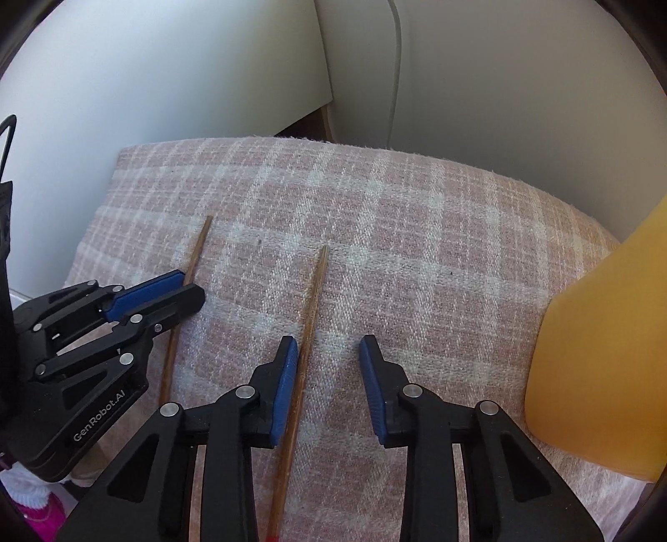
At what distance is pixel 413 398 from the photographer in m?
0.074

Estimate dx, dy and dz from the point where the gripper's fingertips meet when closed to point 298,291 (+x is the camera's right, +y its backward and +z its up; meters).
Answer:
(-0.017, -0.005, 0.029)

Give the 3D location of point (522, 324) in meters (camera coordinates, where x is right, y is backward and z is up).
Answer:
(0.108, -0.111, -0.027)

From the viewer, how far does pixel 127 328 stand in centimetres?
9.4

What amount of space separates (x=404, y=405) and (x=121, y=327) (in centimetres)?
12.9

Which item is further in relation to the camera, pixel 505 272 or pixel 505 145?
pixel 505 145

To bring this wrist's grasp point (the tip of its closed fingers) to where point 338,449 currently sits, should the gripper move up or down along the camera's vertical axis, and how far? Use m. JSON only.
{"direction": "down", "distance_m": 0.048}

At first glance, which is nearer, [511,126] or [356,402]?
[356,402]

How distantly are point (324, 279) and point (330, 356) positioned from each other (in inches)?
1.57

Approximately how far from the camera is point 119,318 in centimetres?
10.8

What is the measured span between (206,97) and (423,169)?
29.4 cm

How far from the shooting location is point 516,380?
0.336ft

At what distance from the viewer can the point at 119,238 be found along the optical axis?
171 mm

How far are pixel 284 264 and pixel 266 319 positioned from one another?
32 millimetres

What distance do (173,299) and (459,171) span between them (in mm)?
195

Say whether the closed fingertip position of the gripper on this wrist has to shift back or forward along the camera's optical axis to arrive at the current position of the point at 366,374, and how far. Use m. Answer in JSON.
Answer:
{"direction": "back", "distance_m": 0.029}

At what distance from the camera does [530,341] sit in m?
0.108

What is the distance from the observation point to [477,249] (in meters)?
0.129

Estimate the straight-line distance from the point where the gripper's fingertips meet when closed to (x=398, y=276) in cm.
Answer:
5.1

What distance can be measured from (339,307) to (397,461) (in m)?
0.086

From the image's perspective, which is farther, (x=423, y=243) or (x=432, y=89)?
(x=432, y=89)

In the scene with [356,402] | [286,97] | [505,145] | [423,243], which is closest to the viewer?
[356,402]

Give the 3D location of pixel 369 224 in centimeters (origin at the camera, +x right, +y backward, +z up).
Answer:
(2.3, -14.3, 3.0)

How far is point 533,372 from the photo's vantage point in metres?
0.096

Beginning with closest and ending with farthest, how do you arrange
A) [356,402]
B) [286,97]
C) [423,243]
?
[356,402]
[423,243]
[286,97]

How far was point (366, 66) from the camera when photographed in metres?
0.271

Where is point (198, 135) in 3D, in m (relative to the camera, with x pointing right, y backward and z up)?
(-0.182, -0.284, 0.197)
